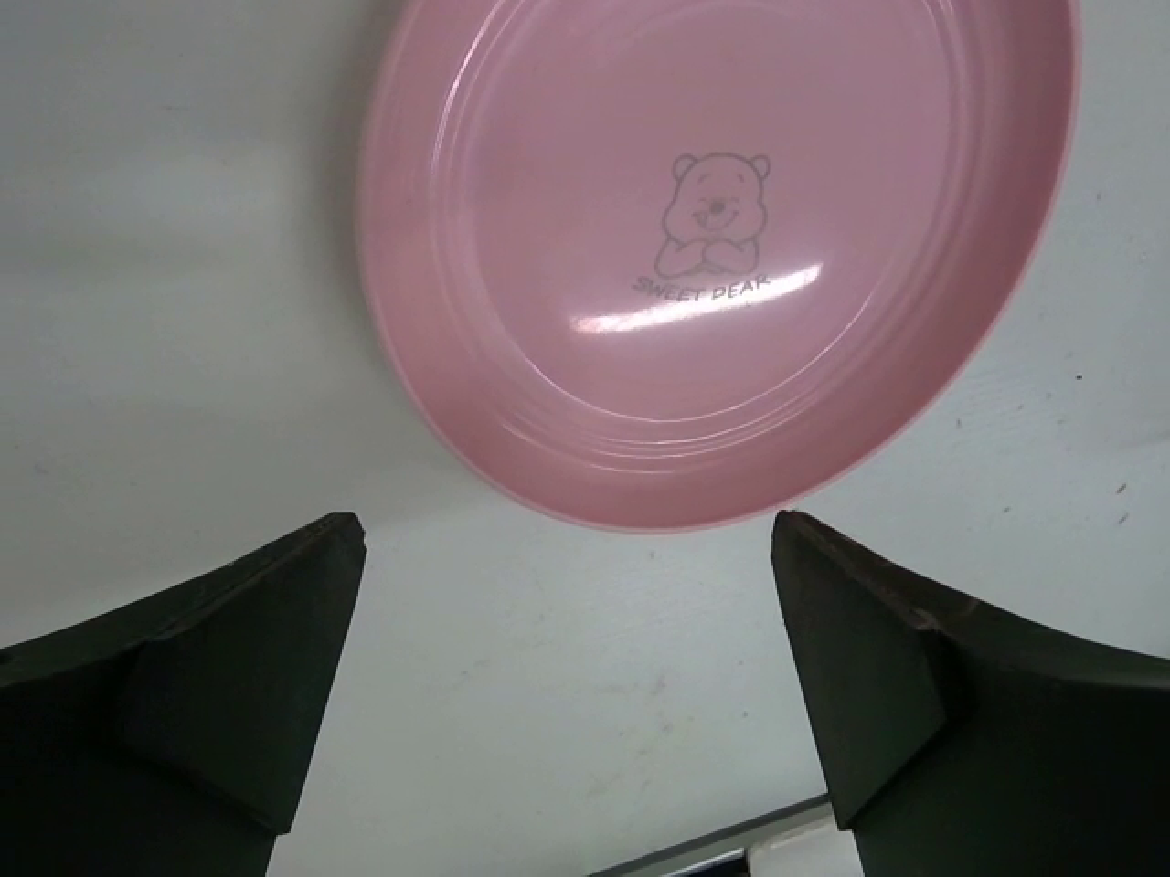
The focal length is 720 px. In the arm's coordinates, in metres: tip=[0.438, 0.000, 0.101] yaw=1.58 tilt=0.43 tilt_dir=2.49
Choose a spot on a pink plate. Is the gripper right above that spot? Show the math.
Pink plate: at (713, 256)
Going straight down, the gripper lands at: (503, 378)
Offset right in the picture ≈ 0.066 m
Offset up in the picture ≈ 0.029 m
Picture right, in the arm's axes = (cos(yaw), sin(yaw)) = (cos(1.58), sin(1.58)) = (-0.009, 1.000)
Picture up, in the arm's axes = (-sin(yaw), cos(yaw)) = (-1.000, -0.009)
Move = offset right × picture right + offset up × picture up = 0.066 × (-0.009, 1.000) + 0.029 × (-1.000, -0.009) = (-0.030, 0.066) m
Goal = tip + move = (0.438, 0.000) + (-0.030, 0.066) = (0.408, 0.066) m
Distance to move = √((-0.030)² + 0.066²) = 0.072 m
Lined up (within 0.02 m)? 0.072 ≥ 0.02, so no
